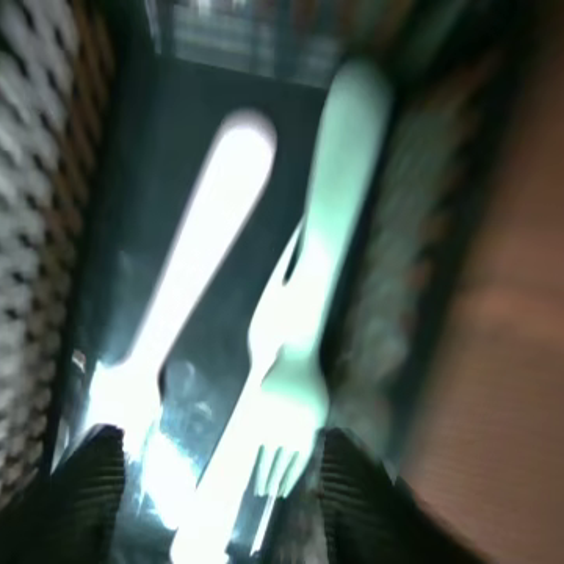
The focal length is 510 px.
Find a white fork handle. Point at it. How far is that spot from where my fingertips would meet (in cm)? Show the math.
Where the fingertips would meet: at (218, 466), depth ≈ 9.5 cm
White fork handle: at (243, 149), depth ≈ 18.5 cm
Ahead = object depth - fingertip depth = 18.5 - 9.5 = 9.0 cm
Right of the fingertips ≈ 0.9 cm
Down from the fingertips ≈ -8.2 cm
Distance = √(ahead² + right² + down²) = √(9.0² + 0.9² + (-8.2)²) = 12.2 cm
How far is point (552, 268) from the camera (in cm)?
19.0
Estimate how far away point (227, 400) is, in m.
0.209
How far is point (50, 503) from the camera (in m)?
0.069
